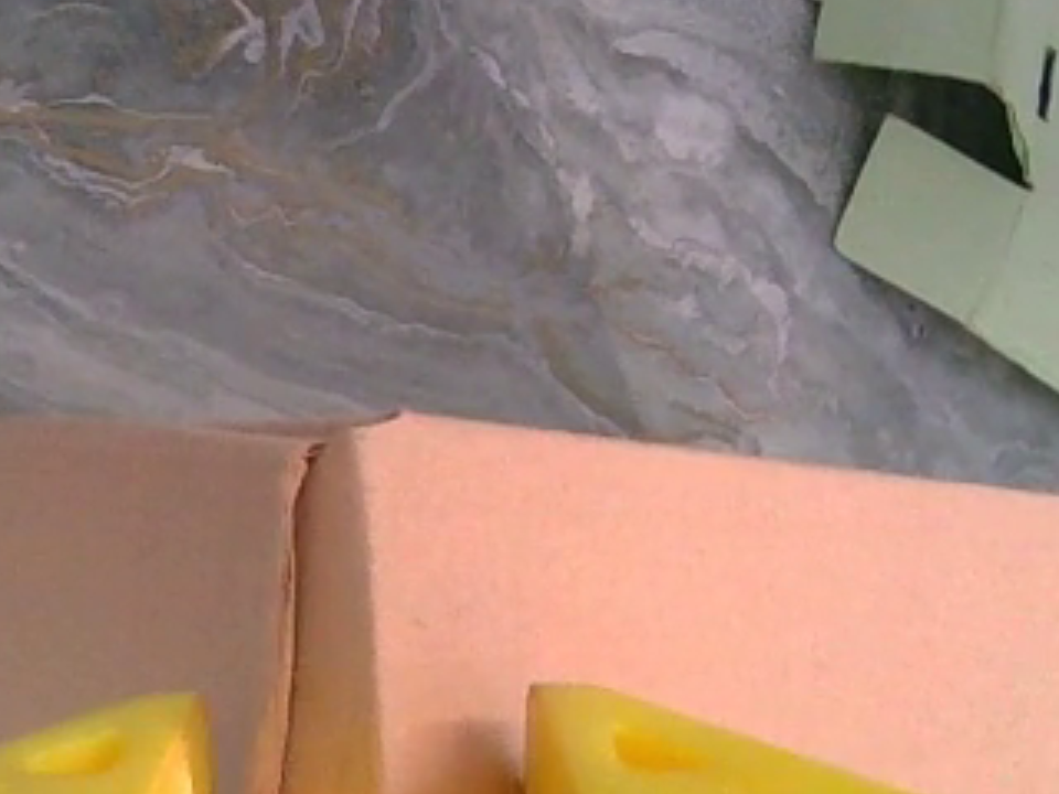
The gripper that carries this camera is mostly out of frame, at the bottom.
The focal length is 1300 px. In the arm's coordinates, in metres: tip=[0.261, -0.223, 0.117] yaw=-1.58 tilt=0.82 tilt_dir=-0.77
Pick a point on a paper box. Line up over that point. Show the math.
Paper box: at (1057, 666)
Where the gripper would land: (358, 761)
Gap right in the picture ~ 0.090 m
Gap up in the picture ~ -0.003 m
Picture right, in the arm's axes = (cos(yaw), sin(yaw)) = (cos(-1.58), sin(-1.58)) = (-0.009, -1.000)
Picture up, in the arm's axes = (-sin(yaw), cos(yaw)) = (1.000, -0.009)
Move = gap right * picture right + gap up * picture up = 0.090 * (-0.009, -1.000) + (-0.003) * (1.000, -0.009) = (-0.004, -0.090) m
Target = tip + move = (0.261, -0.223) + (-0.004, -0.090) = (0.257, -0.313) m
Length of the move = sqrt((-0.004)**2 + (-0.090)**2) = 0.090 m
Already lined up (within 0.02 m)? 0.090 >= 0.02, so no
